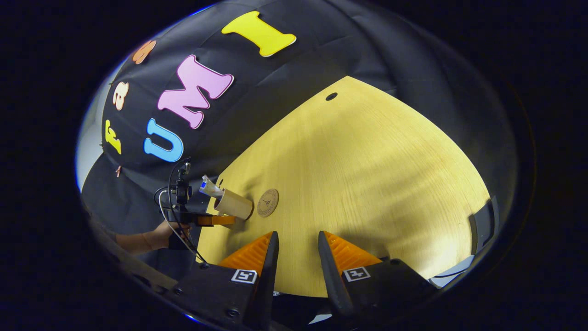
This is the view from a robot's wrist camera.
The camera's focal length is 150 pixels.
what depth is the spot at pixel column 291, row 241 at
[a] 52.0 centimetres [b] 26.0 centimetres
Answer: b
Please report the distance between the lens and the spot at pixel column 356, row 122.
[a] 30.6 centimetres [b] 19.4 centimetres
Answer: a
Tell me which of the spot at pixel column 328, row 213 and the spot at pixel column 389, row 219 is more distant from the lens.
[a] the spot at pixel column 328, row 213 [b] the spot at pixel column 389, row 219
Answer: a
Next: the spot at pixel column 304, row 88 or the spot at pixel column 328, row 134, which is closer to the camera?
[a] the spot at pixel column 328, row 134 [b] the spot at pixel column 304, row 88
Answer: a
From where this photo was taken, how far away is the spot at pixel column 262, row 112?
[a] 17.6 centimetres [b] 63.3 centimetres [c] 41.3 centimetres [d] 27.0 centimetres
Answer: b
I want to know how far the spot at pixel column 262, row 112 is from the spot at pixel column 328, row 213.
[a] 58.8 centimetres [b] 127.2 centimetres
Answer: a
